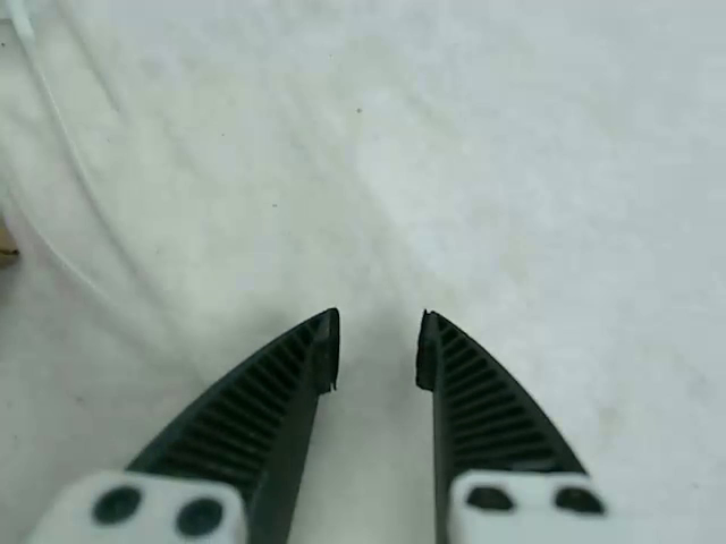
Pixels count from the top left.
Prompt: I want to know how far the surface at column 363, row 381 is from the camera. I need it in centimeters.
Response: 14.6 cm

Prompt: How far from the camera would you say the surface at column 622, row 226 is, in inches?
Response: 5.8 in

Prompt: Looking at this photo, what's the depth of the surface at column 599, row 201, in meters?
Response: 0.148 m

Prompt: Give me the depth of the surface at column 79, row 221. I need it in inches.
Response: 6.1 in

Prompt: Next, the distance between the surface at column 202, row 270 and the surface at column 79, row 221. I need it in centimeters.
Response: 4.1 cm

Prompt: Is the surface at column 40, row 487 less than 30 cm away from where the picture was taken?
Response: Yes

